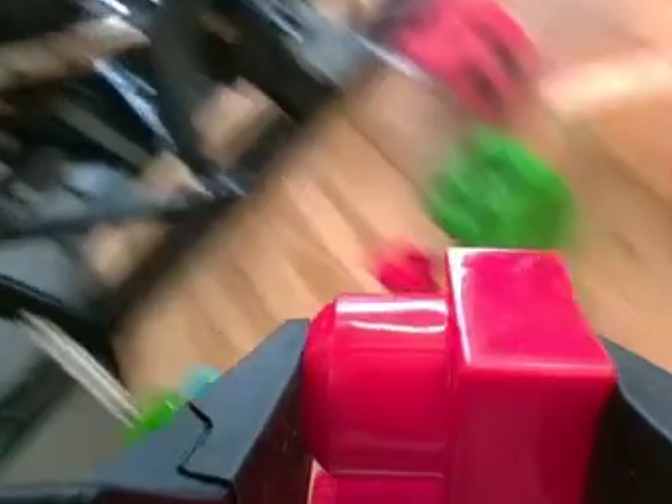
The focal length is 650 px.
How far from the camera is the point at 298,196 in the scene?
0.698 m

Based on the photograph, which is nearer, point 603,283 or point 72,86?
point 72,86

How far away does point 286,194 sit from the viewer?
0.712 metres

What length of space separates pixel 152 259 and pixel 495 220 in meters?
0.479

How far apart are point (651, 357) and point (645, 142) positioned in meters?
0.166

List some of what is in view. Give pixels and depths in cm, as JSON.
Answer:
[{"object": "red brick", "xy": [451, 427], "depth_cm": 8.2}]

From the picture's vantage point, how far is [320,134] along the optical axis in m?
0.721

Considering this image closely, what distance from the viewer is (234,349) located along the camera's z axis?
0.655 m

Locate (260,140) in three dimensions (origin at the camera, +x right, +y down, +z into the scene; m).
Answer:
(-0.086, -0.129, 0.752)

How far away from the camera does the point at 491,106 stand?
0.561m

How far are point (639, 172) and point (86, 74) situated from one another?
383 mm

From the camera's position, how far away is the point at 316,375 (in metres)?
0.086

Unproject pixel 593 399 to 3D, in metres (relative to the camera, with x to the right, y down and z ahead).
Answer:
(0.032, 0.018, 0.078)

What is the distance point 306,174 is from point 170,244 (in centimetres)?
19.1

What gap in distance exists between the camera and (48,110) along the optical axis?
273 mm

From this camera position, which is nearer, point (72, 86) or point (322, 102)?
point (72, 86)

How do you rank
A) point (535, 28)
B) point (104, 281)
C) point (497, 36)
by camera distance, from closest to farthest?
point (497, 36) < point (535, 28) < point (104, 281)

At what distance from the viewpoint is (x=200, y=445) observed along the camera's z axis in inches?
2.61
